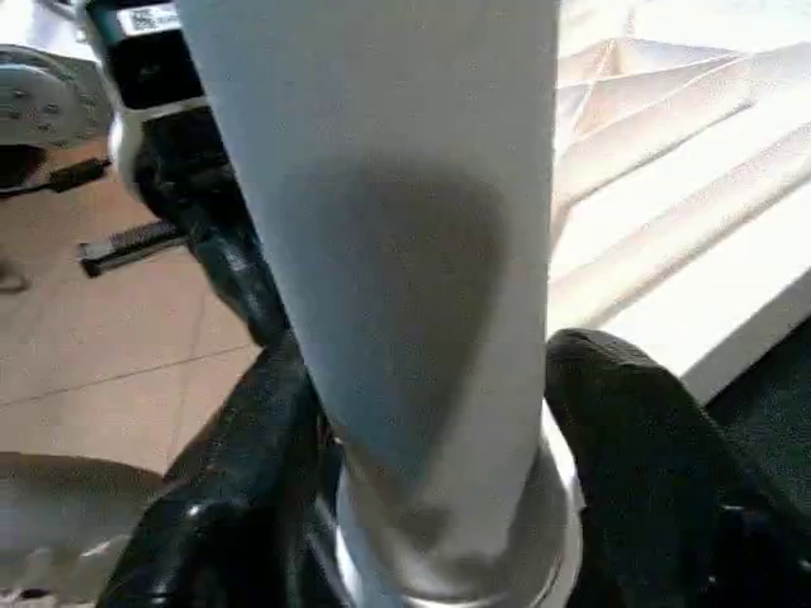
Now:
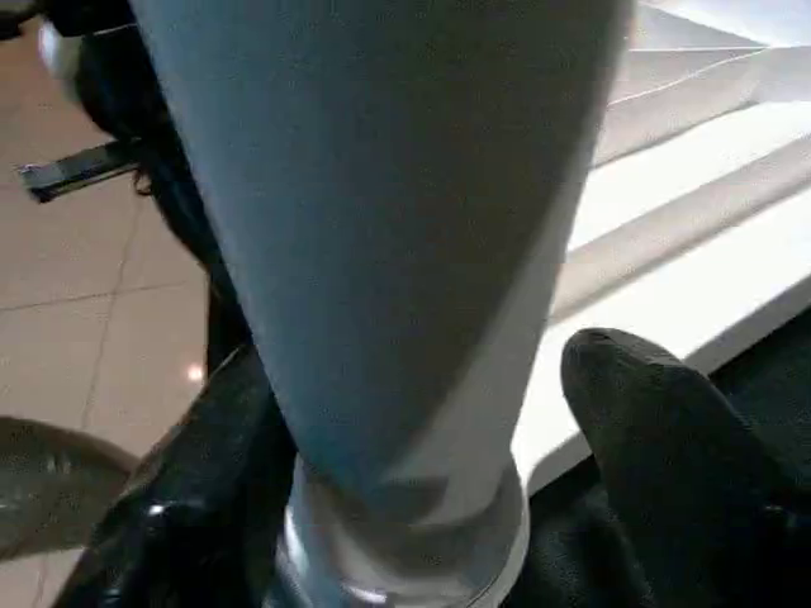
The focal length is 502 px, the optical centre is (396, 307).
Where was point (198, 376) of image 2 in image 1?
hidden
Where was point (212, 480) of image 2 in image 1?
on the gripper
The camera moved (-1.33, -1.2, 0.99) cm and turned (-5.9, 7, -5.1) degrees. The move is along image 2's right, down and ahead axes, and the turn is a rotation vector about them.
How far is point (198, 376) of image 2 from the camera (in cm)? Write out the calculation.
In image 1: hidden, so can't triangulate
Depth ~ 101.3 cm
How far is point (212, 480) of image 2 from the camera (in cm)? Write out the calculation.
In image 1: it moves with the camera, so can't triangulate
Depth ~ 5.8 cm
